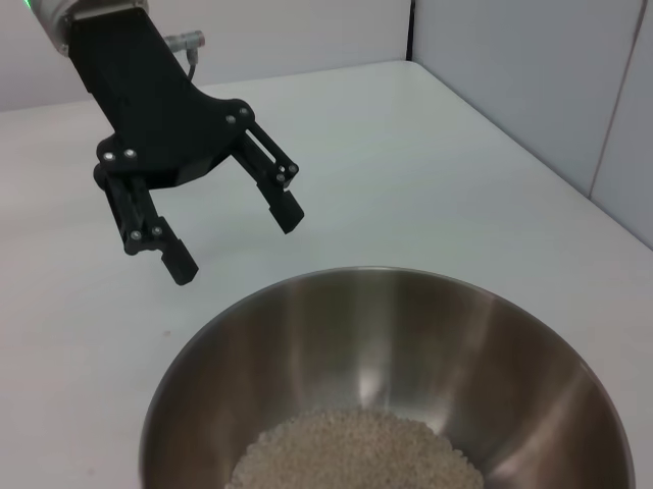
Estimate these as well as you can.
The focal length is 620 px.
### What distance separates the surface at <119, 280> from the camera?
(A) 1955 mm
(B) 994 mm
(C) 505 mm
C

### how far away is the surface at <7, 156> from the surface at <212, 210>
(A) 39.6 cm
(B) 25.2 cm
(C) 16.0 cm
B

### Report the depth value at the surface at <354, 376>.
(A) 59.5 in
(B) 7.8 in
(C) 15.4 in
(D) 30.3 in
C

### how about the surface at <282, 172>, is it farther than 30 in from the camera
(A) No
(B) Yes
A

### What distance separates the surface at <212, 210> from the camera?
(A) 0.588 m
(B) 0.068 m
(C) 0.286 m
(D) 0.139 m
A

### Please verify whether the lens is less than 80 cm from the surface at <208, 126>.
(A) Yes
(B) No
A

